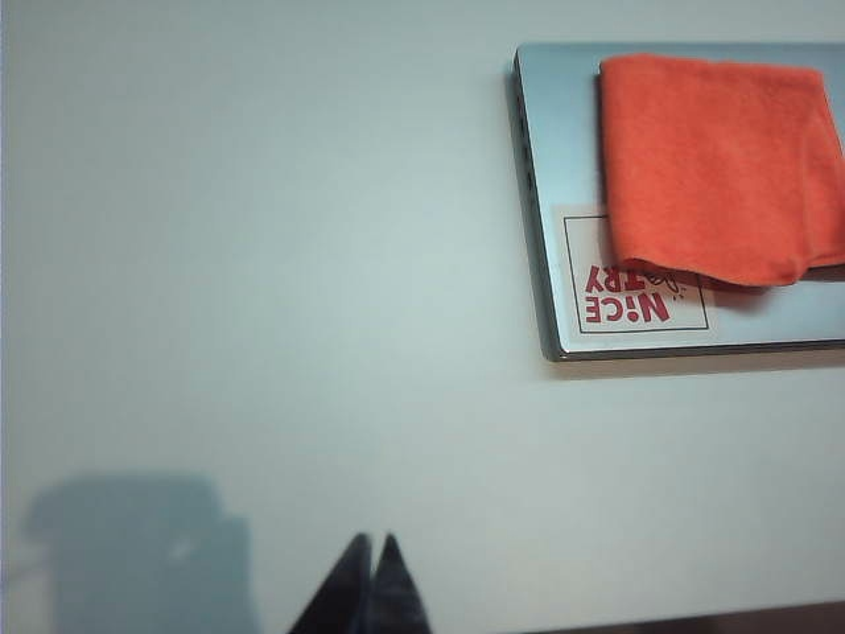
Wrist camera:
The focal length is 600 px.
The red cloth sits 37.3 centimeters from the camera.
